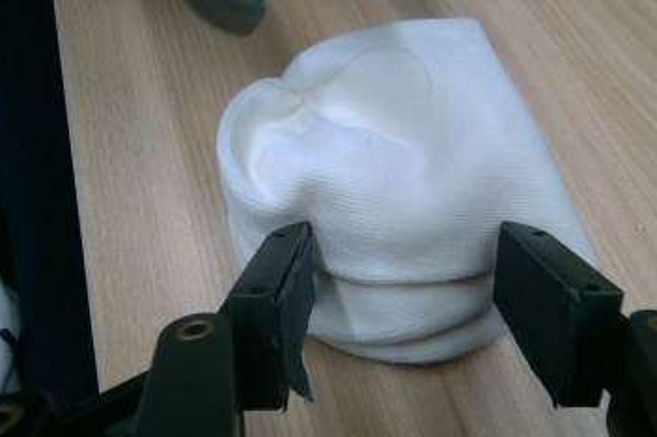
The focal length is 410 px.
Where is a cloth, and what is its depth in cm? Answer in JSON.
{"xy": [387, 157], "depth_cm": 9.0}
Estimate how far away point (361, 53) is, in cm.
10.1
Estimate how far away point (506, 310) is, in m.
0.085
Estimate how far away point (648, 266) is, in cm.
12.1
